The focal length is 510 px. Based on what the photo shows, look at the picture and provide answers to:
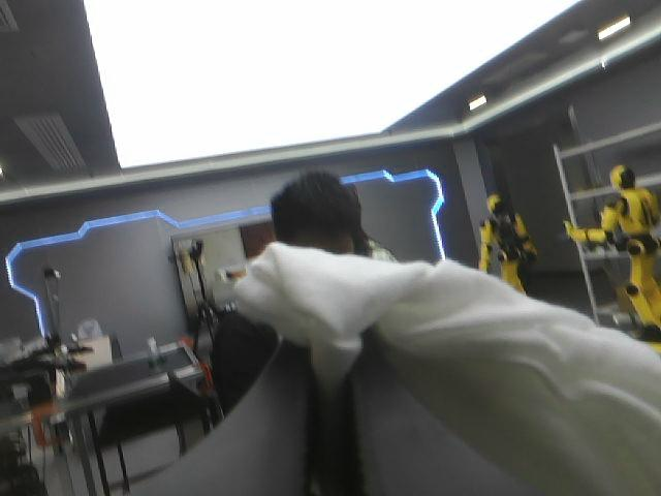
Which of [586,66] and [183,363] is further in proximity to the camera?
[586,66]

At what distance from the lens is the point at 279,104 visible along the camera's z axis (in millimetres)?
4390

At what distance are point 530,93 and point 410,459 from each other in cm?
599.4

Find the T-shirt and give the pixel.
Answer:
[465, 341]

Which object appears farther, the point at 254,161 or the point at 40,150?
the point at 254,161

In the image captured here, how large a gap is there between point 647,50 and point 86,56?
452.0cm

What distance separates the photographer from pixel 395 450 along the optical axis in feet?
0.224

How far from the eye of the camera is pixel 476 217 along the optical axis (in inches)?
245.26

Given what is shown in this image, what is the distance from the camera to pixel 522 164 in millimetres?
6041

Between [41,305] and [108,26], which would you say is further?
[41,305]

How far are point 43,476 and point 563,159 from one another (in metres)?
5.198

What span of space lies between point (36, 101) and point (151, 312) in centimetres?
251.8

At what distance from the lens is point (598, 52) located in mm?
4767

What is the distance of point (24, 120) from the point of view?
3.433 metres

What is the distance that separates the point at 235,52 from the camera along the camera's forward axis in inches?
128.30

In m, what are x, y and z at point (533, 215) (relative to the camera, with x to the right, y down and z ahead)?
(2.396, -0.084, 5.950)

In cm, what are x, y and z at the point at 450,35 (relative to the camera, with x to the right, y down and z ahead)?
(92.3, -139.1, 381.8)

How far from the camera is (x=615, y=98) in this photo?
494.7cm
